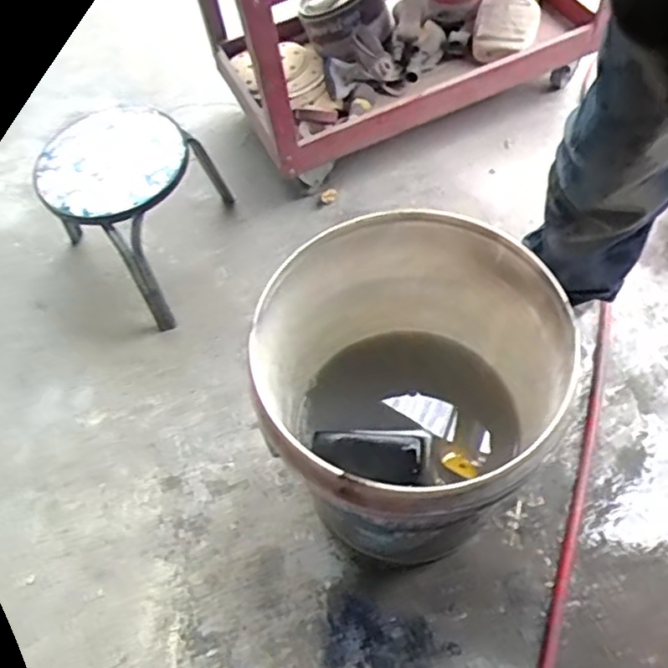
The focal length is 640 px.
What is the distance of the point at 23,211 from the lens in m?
1.114

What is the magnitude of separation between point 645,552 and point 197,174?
0.869 meters

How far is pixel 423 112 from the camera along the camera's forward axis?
3.559 ft

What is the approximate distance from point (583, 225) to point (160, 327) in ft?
2.089

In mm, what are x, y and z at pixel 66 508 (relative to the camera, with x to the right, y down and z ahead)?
(-369, 241, 884)

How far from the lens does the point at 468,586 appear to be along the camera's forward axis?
31.59 inches

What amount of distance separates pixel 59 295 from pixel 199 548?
0.493 m

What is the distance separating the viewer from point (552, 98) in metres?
1.188

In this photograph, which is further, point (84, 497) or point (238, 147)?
point (238, 147)

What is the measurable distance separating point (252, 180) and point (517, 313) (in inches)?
23.31

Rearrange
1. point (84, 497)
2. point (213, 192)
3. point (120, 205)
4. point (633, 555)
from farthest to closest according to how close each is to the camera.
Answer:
1. point (213, 192)
2. point (120, 205)
3. point (84, 497)
4. point (633, 555)

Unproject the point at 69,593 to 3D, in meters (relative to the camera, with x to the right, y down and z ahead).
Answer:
(-0.340, 0.334, 0.823)

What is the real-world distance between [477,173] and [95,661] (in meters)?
0.948

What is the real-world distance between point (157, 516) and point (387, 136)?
0.706 m

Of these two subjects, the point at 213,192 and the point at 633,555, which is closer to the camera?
the point at 633,555

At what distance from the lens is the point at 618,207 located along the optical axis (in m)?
0.630

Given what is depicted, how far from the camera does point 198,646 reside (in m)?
0.787

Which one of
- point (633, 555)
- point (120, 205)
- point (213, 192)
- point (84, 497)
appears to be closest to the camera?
point (633, 555)

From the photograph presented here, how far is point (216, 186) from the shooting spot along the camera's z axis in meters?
1.072

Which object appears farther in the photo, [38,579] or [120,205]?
[120,205]

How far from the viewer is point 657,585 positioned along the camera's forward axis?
2.586 ft

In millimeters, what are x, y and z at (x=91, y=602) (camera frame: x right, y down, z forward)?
(-309, 342, 817)

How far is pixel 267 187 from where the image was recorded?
1112mm
